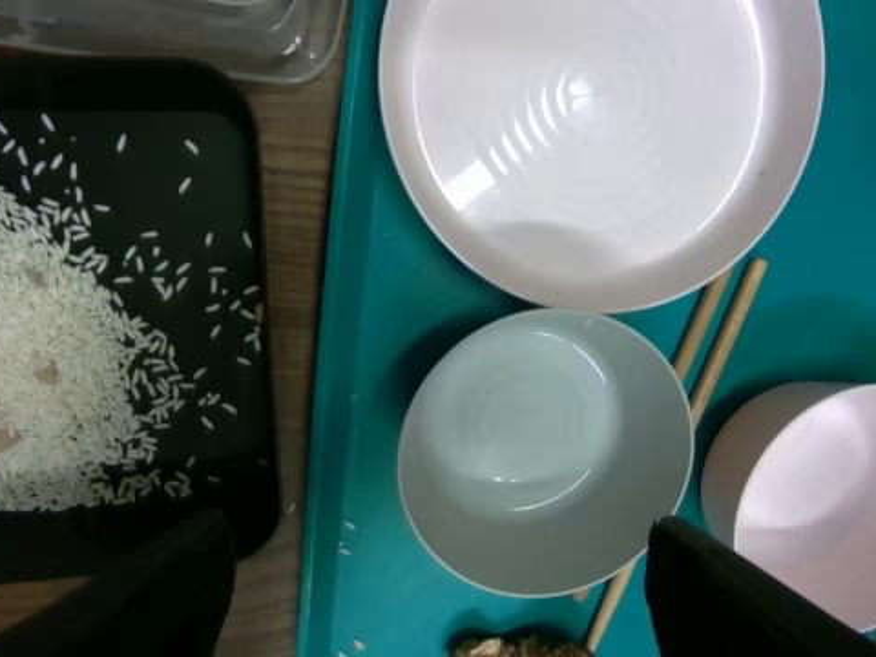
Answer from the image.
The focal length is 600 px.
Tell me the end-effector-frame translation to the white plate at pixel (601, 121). The TCP reaches the white plate at pixel (601, 121) after a tool-frame translation of 2.7 inches right, 1.6 inches up and 7.8 inches forward.
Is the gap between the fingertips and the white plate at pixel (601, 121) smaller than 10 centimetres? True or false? false
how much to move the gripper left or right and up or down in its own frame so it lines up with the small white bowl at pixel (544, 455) Move the gripper 1.9 inches right and 4.0 inches down.
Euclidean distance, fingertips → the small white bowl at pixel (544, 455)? Distance is 7.5 inches.
